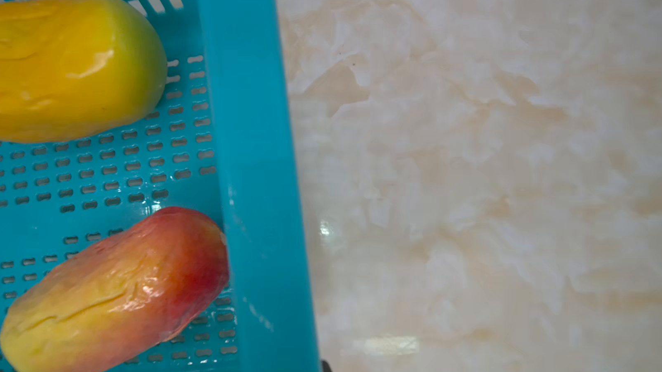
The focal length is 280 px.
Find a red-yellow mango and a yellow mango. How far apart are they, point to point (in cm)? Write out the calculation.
Red-yellow mango: at (113, 298), depth: about 10.5 cm
Yellow mango: at (40, 67), depth: about 11.4 cm
Difference in the image plane: about 9.3 cm
Depth difference = 11.4 - 10.5 = 0.9 cm
Total distance = sqrt(difference in the image plane^2 + depth difference^2) = sqrt(9.3^2 + 0.9^2) = 9.3 cm
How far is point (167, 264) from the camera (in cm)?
11.0
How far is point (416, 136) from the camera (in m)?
0.17
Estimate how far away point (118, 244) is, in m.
0.12
